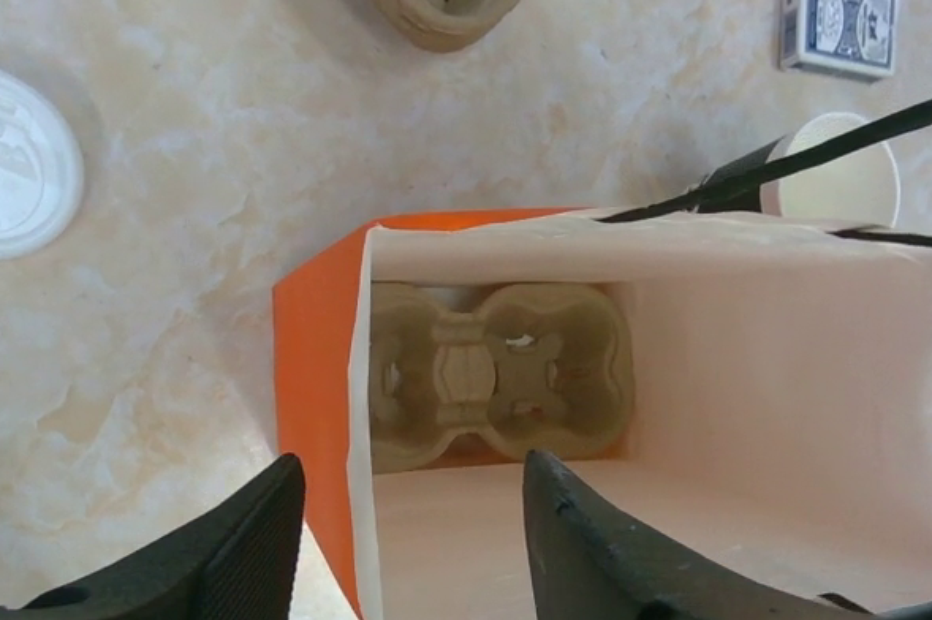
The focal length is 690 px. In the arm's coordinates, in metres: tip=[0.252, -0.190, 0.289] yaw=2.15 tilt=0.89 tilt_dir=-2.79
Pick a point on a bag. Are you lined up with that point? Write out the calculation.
Bag: pixel (823, 451)
Going straight down, the gripper lands at: (288, 407)
Offset right in the image ≈ 0.206 m
Offset up in the image ≈ -0.012 m
Image right, in the arm's axes = (cos(yaw), sin(yaw)) = (cos(2.15), sin(2.15)) = (-0.547, 0.837)
Image up, in the arm's axes = (-sin(yaw), cos(yaw)) = (-0.837, -0.547)
Move = offset right * image right + offset up * image up = 0.206 * (-0.547, 0.837) + (-0.012) * (-0.837, -0.547) = (-0.103, 0.179) m
Target = tip + move = (0.252, -0.190) + (-0.103, 0.179) = (0.149, -0.011) m
Distance to move = sqrt((-0.103)^2 + 0.179^2) = 0.207 m
Lined up (within 0.02 m)? 0.207 >= 0.02, so no
